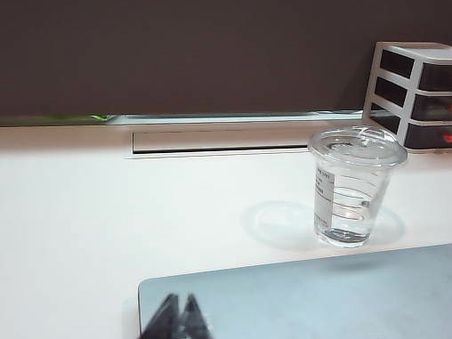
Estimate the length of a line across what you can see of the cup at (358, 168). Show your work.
True size ≈ 12.6 cm
Opposite edges: (356, 125), (364, 243)
Size in pixels = √((364 - 356)² + (243 - 125)²) = 118 px
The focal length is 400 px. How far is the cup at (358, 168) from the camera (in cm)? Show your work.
Depth = focal length × true size / size in pixels = 400 × 12.6 / 118 = 42.7 cm
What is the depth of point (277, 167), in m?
0.597
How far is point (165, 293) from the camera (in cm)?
32.2
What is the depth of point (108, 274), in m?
0.371
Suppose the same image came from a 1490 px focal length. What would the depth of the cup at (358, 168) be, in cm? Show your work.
Depth = focal length × true size / size in pixels = 1490 × 12.6 / 118 = 159.1 cm
